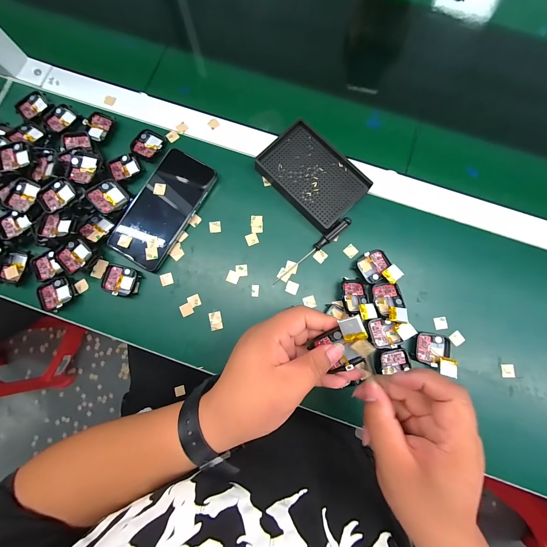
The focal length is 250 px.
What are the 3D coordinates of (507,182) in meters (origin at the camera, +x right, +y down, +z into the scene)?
(0.330, -0.129, 0.356)

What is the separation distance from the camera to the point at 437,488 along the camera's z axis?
0.17 meters

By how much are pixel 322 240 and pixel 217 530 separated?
29.3 centimetres

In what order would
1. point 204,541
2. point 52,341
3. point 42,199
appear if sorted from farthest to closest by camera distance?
point 52,341
point 42,199
point 204,541

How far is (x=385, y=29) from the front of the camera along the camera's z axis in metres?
0.79

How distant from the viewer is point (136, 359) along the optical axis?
1.507ft

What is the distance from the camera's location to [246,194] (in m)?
0.35

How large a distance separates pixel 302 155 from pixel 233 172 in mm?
100

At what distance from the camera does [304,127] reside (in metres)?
0.35

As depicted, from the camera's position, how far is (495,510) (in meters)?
0.96

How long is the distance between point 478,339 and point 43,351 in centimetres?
137.9

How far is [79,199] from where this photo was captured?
0.32 m

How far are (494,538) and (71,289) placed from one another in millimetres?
1610

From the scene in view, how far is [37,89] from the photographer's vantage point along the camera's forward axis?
14.60 inches

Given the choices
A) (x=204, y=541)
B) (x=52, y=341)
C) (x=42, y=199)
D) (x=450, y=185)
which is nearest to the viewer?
(x=204, y=541)

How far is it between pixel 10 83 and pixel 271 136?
40.0 centimetres

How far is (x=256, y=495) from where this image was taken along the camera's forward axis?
212 millimetres

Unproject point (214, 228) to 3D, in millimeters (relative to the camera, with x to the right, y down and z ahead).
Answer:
(-82, -62, 347)

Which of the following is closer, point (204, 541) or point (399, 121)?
point (204, 541)

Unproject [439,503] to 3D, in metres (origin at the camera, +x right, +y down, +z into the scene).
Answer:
(0.112, 0.155, 0.169)

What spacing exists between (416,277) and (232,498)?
1.039 feet

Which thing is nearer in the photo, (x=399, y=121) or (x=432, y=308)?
(x=432, y=308)

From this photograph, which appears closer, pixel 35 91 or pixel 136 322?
pixel 136 322
